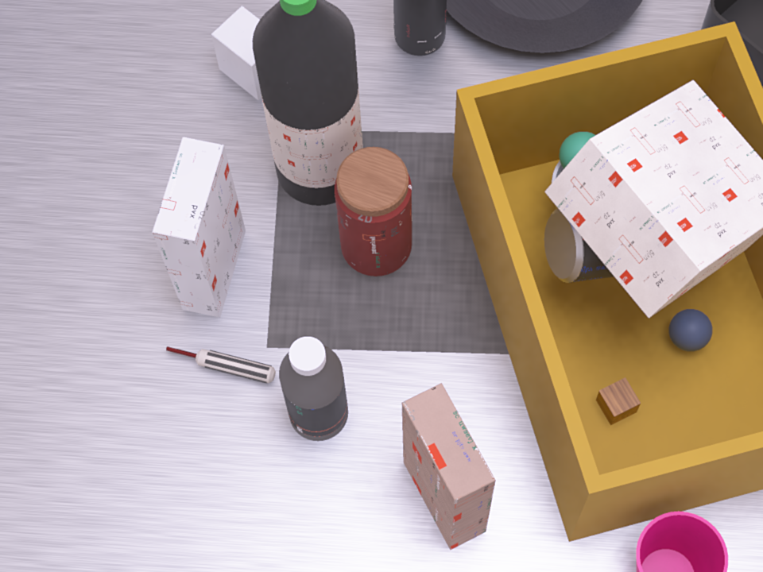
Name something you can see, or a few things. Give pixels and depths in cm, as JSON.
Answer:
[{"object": "jar", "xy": [374, 210], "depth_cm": 130.4}, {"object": "box", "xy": [664, 196], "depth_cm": 119.8}]

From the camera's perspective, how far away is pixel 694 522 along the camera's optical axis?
1.264m

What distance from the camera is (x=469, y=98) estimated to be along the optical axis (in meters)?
1.317

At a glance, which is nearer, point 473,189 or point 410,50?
point 473,189

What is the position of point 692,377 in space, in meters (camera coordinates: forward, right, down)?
(1.389, 0.290, 0.085)

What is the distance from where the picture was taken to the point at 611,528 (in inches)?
52.39

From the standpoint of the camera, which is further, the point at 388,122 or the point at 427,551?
the point at 388,122

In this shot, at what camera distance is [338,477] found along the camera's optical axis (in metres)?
1.363

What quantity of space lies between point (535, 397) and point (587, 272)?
0.399 feet

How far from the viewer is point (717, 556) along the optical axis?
1261 mm

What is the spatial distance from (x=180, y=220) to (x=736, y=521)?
56.2 cm

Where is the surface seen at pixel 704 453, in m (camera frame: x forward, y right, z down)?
(1.189, 0.258, 0.133)

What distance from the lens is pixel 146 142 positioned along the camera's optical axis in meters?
1.500

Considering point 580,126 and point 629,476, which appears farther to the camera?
point 580,126

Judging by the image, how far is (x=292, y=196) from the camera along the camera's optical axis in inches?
57.91

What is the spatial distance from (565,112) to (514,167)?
9.9 centimetres

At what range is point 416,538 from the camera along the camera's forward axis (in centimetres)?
134.0

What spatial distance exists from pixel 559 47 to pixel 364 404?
0.420m
